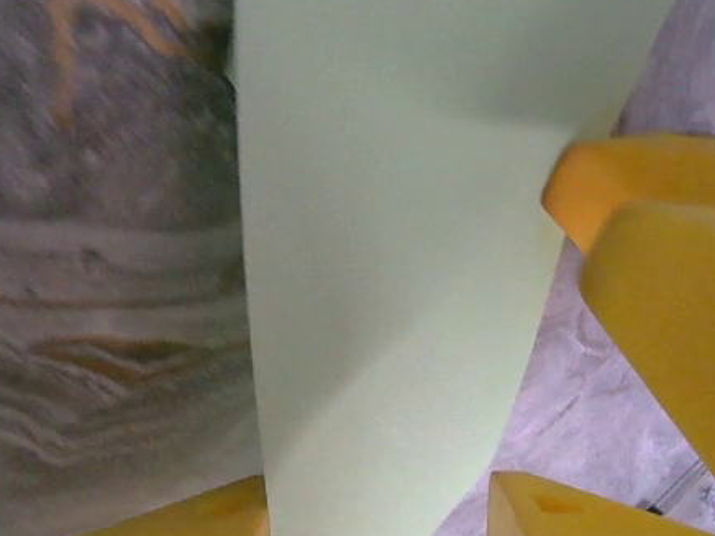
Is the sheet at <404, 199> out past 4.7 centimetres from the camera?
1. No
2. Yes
2
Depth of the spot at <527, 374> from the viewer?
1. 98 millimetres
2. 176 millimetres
2
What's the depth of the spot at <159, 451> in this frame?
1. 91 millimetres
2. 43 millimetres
1
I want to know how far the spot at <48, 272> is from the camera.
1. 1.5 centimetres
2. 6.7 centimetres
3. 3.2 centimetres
2
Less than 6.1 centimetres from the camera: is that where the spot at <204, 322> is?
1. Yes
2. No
2
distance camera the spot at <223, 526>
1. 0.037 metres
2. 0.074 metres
2
